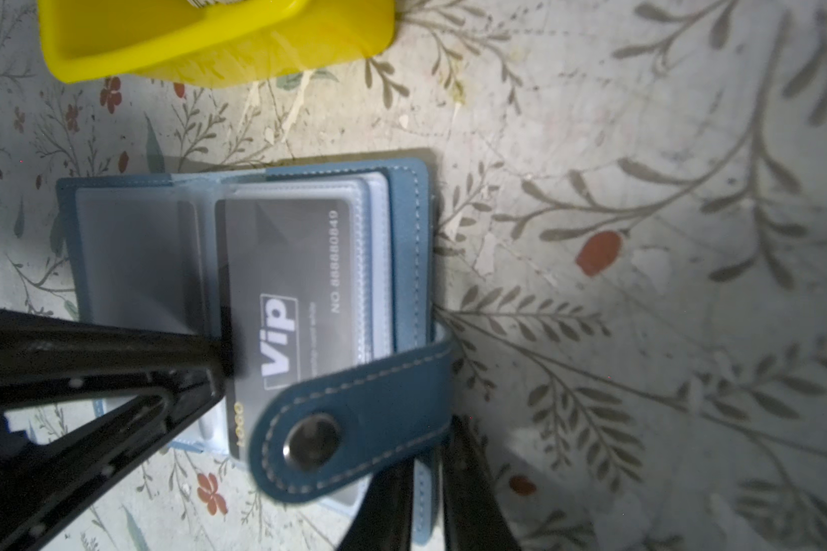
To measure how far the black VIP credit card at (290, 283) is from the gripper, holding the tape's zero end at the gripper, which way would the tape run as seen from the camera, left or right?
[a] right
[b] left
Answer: b
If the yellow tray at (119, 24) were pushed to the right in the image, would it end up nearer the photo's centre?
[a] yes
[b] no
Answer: a
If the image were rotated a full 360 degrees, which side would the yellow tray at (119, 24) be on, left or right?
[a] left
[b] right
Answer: a
